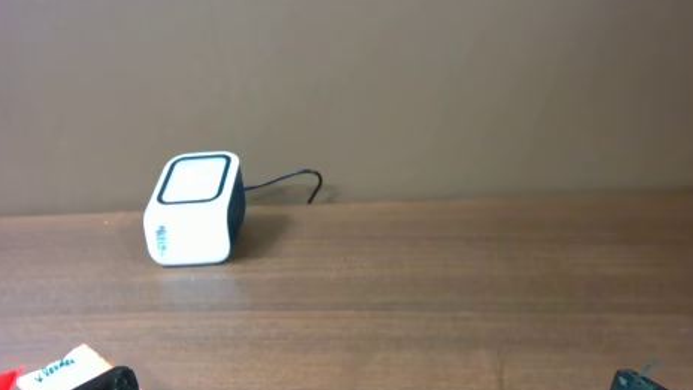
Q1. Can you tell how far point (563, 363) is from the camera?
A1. It's roughly 33.8cm from the lens.

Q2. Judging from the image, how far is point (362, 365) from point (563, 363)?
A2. I'd say 14.8cm.

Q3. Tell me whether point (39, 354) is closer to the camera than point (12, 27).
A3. yes

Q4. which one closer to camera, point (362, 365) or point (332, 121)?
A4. Going with point (362, 365).

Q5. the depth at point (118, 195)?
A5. About 68.2cm from the camera.

